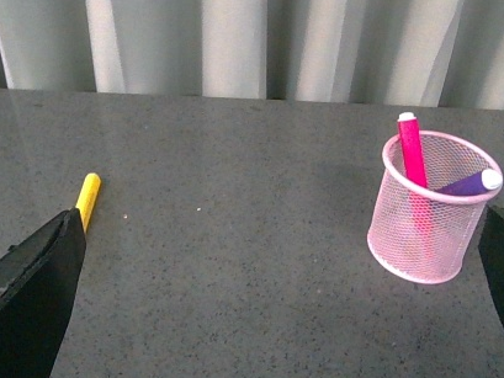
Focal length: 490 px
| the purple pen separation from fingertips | 33 cm. |
